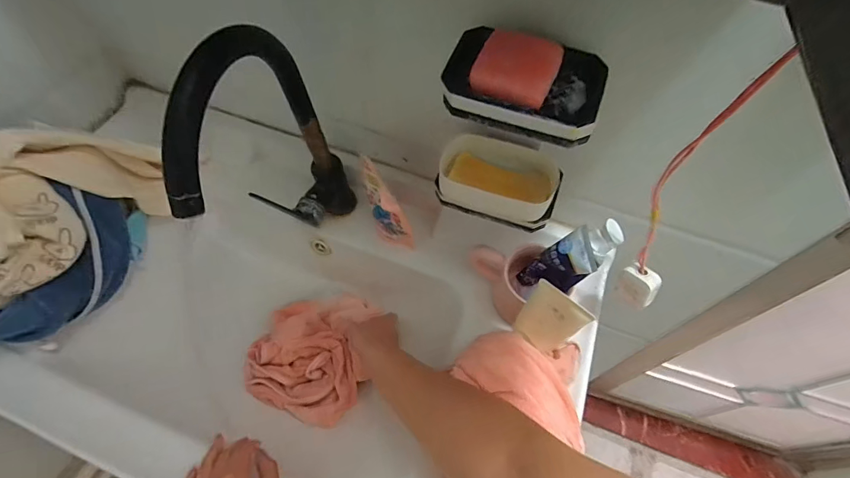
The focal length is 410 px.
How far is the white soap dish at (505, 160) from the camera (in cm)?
46.2
